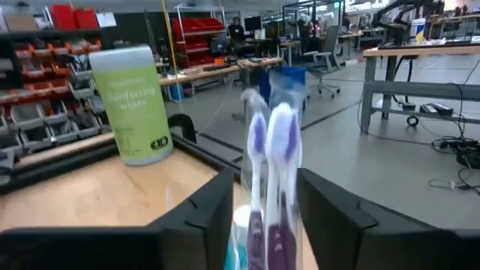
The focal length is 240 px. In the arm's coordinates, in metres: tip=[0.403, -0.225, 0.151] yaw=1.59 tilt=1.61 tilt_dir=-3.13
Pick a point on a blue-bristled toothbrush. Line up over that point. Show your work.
Blue-bristled toothbrush: at (257, 236)
Where the gripper would land: below the picture
Error right in the picture: about -0.007 m
Error up in the picture: about 0.018 m
Picture right, in the arm's axes = (cos(yaw), sin(yaw)) = (cos(1.59), sin(1.59)) = (-0.019, 1.000)
Picture up, in the arm's axes = (-sin(yaw), cos(yaw)) = (-1.000, -0.019)
Move = error right * picture right + error up * picture up = -0.007 * (-0.019, 1.000) + 0.018 * (-1.000, -0.019) = (-0.018, -0.007) m
Goal = tip + move = (0.403, -0.225) + (-0.018, -0.007) = (0.385, -0.232) m
Distance to move = sqrt((-0.018)^2 + (-0.007)^2) = 0.019 m
Already lined up (within 0.02 m)? 0.019 < 0.02, so yes
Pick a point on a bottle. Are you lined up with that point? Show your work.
Bottle: at (124, 70)
Where the gripper would land: below the picture
Error right in the picture: about -0.204 m
Error up in the picture: about 0.321 m
Picture right, in the arm's axes = (cos(yaw), sin(yaw)) = (cos(1.59), sin(1.59)) = (-0.019, 1.000)
Picture up, in the arm's axes = (-sin(yaw), cos(yaw)) = (-1.000, -0.019)
Move = error right * picture right + error up * picture up = -0.204 * (-0.019, 1.000) + 0.321 * (-1.000, -0.019) = (-0.317, -0.210) m
Goal = tip + move = (0.403, -0.225) + (-0.317, -0.210) = (0.086, -0.435) m
Distance to move = sqrt((-0.317)^2 + (-0.210)^2) = 0.380 m
Lined up (within 0.02 m)? 0.380 >= 0.02, so no
